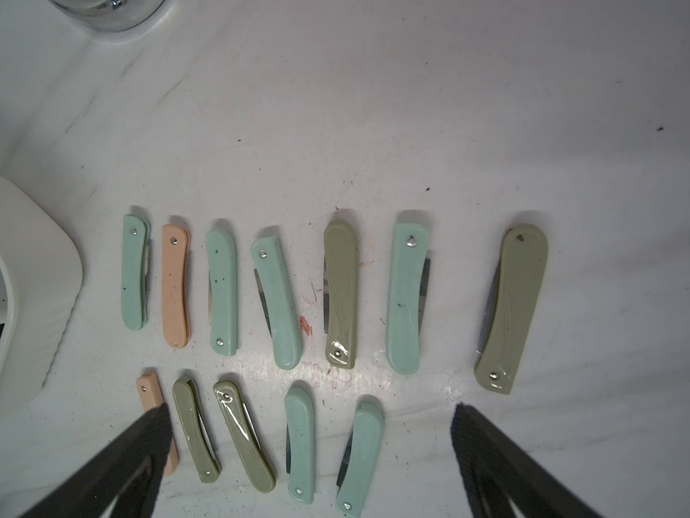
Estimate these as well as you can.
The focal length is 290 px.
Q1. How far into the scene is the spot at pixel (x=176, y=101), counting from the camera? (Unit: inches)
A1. 8.1 inches.

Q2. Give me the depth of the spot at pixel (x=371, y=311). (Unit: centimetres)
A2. 21.1 centimetres.

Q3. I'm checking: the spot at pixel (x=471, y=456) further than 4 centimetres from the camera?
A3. Yes.

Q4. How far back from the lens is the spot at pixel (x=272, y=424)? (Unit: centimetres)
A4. 24.4 centimetres.

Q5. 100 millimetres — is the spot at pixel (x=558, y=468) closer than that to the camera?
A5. No.

